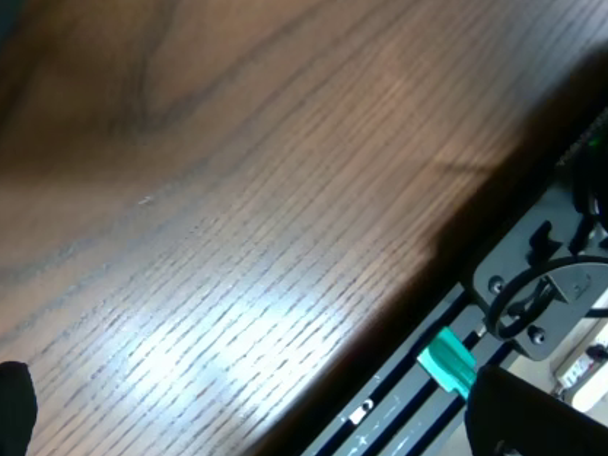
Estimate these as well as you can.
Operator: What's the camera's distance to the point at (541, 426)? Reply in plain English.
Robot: Maybe 75 mm.
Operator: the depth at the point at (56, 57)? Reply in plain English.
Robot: Estimated at 183 mm.
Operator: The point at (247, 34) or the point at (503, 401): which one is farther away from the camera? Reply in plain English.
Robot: I'd go with the point at (247, 34).
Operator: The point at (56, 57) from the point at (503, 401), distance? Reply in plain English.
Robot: My estimate is 195 mm.
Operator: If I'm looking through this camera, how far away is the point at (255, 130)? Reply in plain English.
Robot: Maybe 218 mm.
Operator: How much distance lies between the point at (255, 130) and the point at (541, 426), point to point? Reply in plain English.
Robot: Roughly 172 mm.
